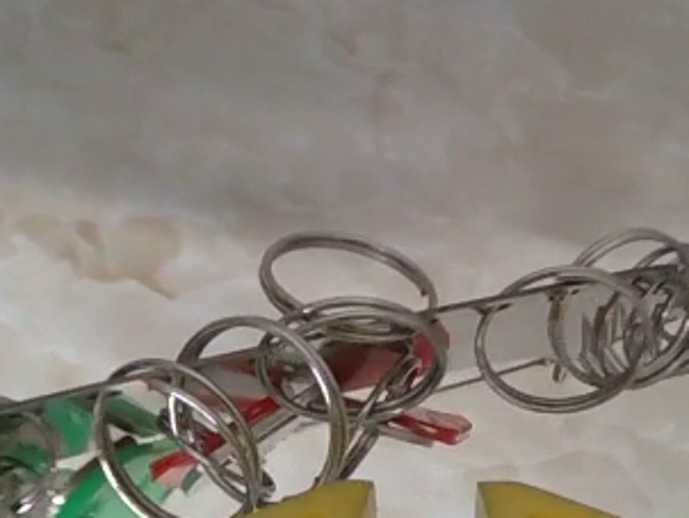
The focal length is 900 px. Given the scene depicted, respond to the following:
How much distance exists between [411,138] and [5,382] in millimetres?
167

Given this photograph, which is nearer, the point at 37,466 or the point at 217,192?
the point at 37,466

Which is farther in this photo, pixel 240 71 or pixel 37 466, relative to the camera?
pixel 240 71

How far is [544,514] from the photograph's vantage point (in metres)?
0.082

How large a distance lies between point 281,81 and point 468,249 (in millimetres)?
93

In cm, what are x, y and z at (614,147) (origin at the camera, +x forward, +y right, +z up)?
(31.9, 9.9, 4.1)

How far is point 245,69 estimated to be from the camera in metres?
0.334

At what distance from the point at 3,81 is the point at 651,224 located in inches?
9.65

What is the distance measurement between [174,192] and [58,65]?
6.7 cm

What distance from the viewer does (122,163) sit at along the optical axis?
334mm

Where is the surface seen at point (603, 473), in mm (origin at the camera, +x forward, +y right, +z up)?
(307, 89, -73)

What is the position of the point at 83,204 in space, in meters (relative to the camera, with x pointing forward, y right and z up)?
(0.334, -0.094, 0.020)

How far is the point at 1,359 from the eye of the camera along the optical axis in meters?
0.330

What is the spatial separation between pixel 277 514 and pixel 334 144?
0.253 m

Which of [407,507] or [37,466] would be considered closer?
[37,466]

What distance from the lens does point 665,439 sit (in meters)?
0.307

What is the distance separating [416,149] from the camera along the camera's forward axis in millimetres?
325

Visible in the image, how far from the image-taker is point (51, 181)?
13.23 inches

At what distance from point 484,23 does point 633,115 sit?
6.5cm

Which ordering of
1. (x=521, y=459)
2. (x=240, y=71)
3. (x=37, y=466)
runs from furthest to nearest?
1. (x=240, y=71)
2. (x=521, y=459)
3. (x=37, y=466)

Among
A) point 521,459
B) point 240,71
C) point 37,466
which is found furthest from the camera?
point 240,71

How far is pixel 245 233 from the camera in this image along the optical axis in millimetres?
327

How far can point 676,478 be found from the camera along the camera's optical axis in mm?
305
